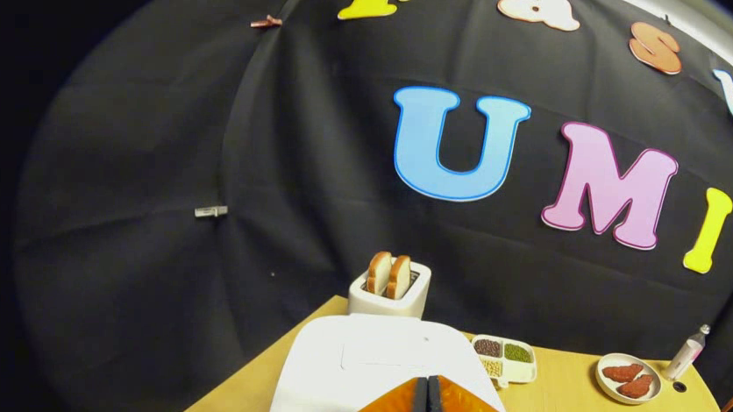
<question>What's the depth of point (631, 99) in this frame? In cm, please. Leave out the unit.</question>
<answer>41.0</answer>
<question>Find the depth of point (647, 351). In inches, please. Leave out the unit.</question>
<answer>14.9</answer>
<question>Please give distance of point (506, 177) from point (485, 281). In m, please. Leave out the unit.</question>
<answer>0.292</answer>
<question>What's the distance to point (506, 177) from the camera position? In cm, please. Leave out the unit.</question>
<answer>57.7</answer>
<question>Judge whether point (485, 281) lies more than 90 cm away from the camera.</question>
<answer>No.</answer>
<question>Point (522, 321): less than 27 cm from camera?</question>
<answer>No.</answer>
